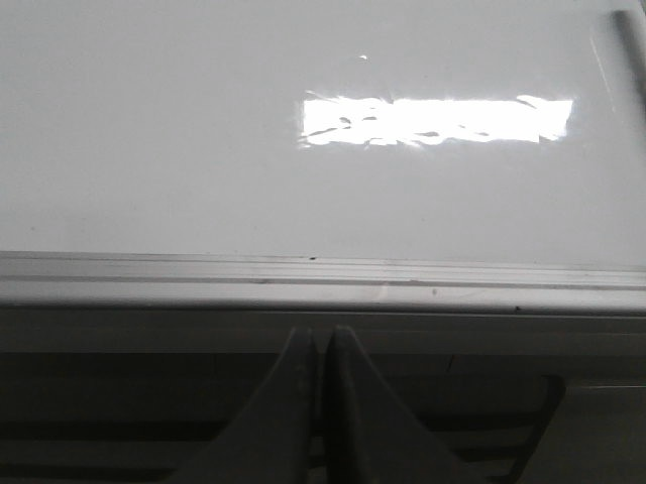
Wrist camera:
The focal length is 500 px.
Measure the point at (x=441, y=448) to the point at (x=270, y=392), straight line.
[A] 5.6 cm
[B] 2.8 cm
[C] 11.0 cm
[B]

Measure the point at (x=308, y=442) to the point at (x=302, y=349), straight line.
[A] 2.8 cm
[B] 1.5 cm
[A]

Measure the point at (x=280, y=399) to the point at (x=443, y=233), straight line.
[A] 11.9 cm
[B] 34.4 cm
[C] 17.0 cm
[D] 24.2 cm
[C]

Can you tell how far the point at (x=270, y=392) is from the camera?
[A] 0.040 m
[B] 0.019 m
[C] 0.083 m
[C]

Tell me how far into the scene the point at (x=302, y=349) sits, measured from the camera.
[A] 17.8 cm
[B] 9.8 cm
[B]

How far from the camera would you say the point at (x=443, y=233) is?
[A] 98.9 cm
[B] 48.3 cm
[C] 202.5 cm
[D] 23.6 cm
[D]

